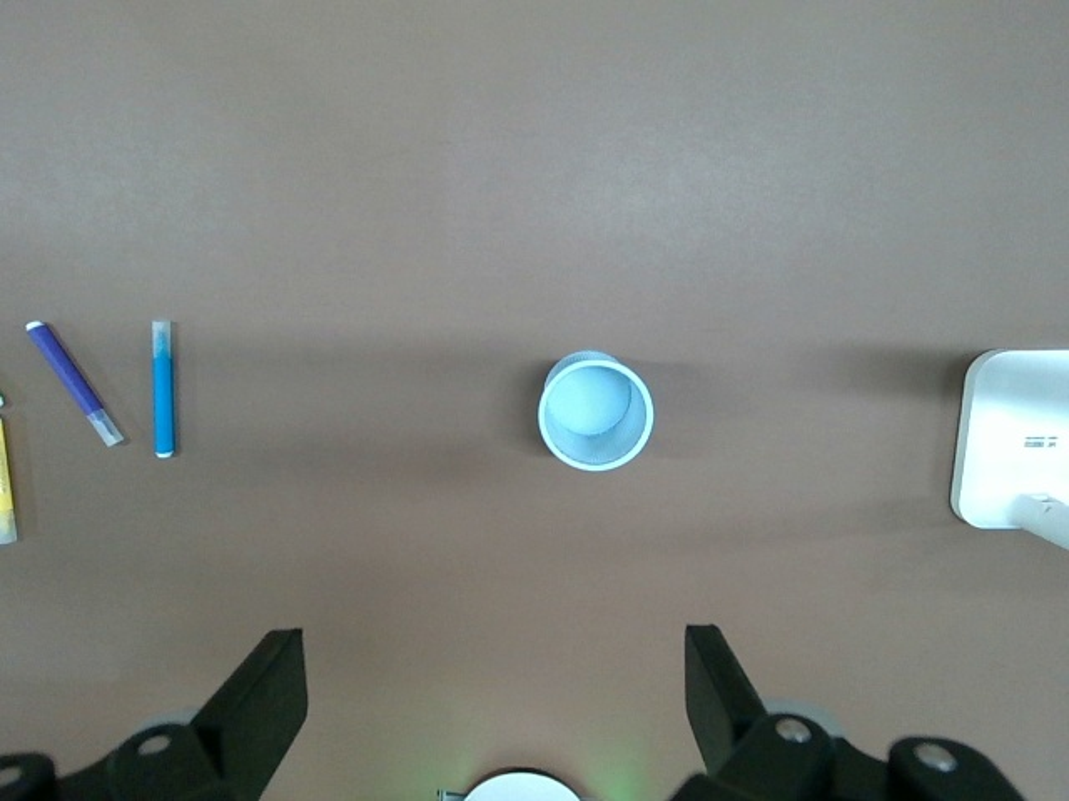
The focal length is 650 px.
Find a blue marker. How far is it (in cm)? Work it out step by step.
Location: (164, 389)
Opposite edges: (161, 320), (166, 457)
Size in the image = √((166 - 161)² + (457 - 320)²) = 137 px
Actual size ≈ 13.0 cm
Distance from the camera = focal length × actual size / size in the image = 650 × 13.0 / 137 = 61.7 cm
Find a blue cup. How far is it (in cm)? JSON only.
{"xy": [593, 414], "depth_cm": 59.7}
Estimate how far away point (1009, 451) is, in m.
0.588
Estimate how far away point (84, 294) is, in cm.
59.5
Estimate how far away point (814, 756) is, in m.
0.098
